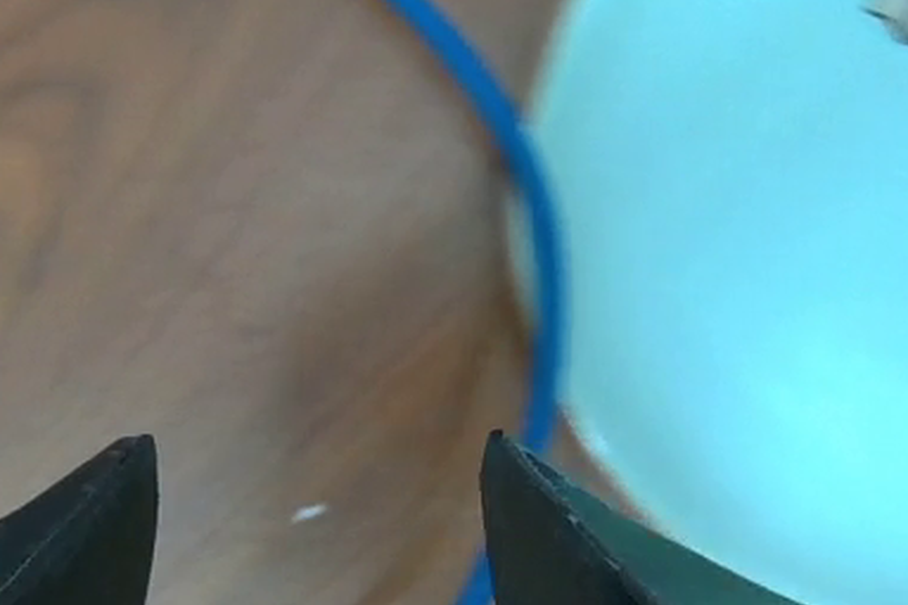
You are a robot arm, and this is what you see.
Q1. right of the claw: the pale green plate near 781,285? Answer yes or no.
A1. Yes.

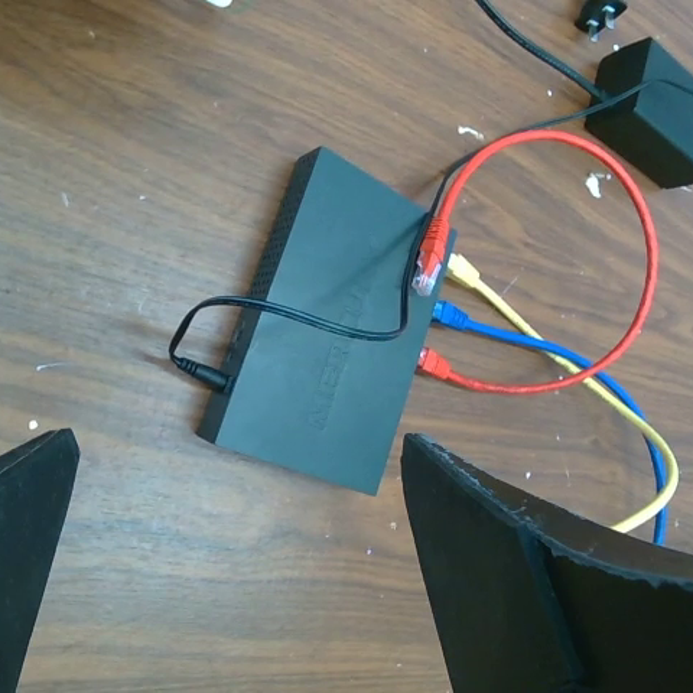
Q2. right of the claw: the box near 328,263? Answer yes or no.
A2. Yes.

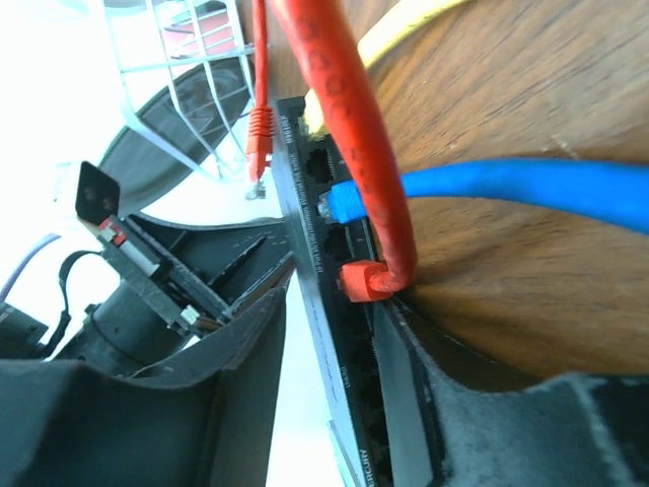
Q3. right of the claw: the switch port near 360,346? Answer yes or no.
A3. Yes.

